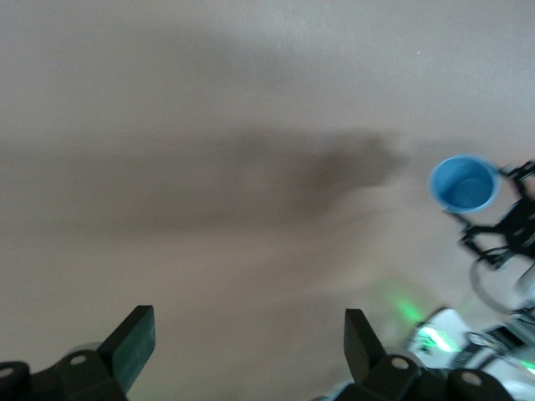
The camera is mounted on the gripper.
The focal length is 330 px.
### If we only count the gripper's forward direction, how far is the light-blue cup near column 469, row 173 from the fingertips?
about 32 cm

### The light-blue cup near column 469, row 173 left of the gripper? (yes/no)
no

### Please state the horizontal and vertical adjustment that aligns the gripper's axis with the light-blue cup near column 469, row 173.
right 30 cm / up 8 cm

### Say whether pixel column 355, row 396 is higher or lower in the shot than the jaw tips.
lower

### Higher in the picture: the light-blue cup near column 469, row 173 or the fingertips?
the light-blue cup near column 469, row 173

